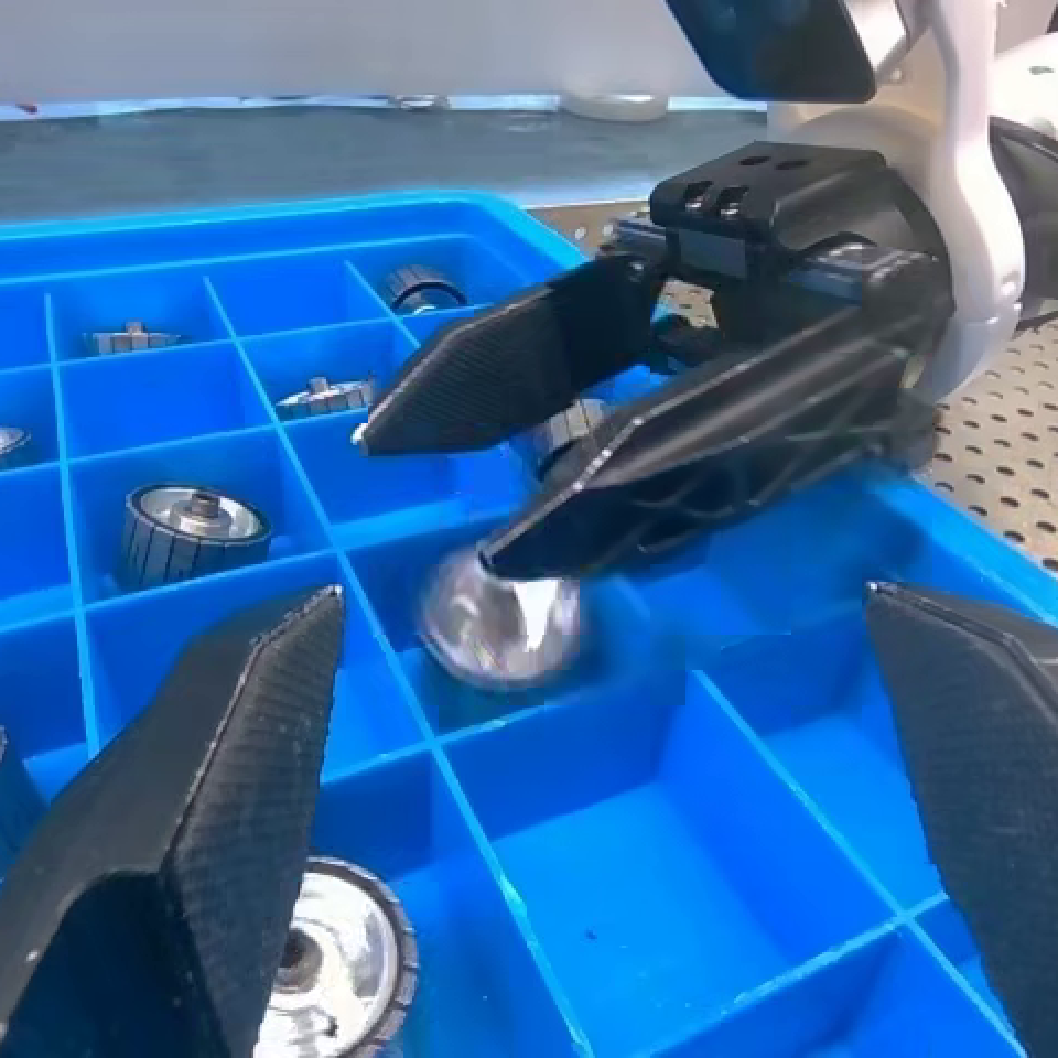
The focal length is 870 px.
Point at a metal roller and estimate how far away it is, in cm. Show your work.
Position in the image: (184, 530)
Opposite edges: (124, 537), (270, 537)
Span in the image = 270 - 124 = 146 px
True span: about 3.4 cm
Depth = focal length * true span / span in the image = 870 * 3.4 / 146 = 20.3 cm
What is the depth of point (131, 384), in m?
0.256
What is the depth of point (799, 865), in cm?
15.1
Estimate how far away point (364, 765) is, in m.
0.148
